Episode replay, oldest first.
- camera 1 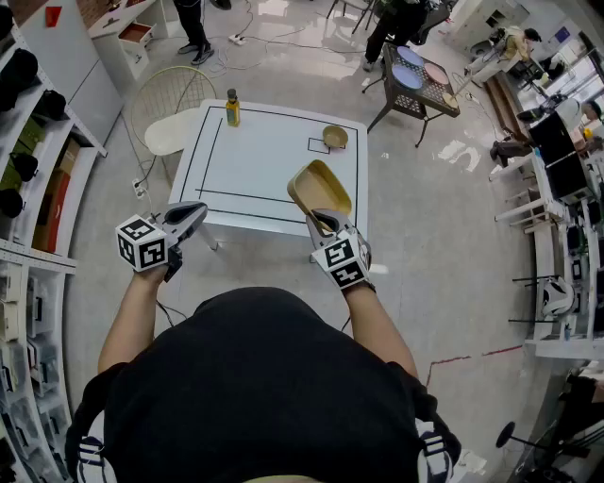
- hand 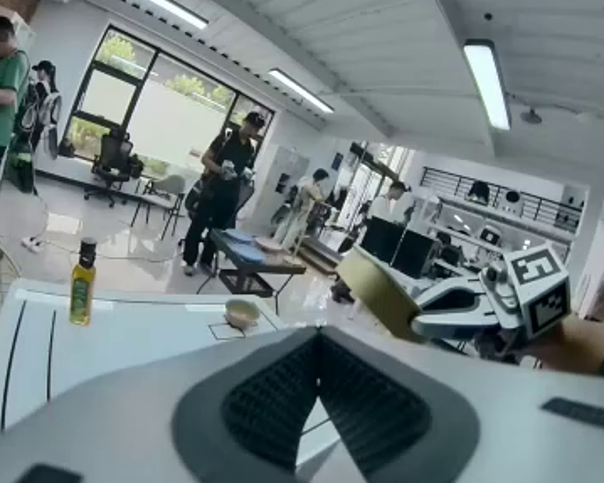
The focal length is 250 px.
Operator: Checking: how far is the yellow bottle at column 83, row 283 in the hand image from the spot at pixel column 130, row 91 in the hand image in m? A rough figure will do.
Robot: about 4.4 m
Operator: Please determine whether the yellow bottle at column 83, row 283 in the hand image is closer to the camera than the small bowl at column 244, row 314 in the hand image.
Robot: yes
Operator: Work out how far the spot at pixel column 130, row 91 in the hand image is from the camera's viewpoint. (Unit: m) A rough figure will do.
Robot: about 3.3 m
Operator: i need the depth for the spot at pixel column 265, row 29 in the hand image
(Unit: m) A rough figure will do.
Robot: about 2.2 m
